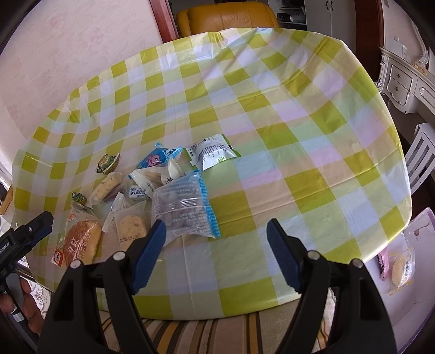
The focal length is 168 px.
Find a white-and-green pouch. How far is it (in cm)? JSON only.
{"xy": [213, 154], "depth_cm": 23.0}
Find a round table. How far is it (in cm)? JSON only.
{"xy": [272, 136], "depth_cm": 26.2}
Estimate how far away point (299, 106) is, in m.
0.282
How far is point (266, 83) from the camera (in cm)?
33.0
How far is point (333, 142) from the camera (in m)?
0.227
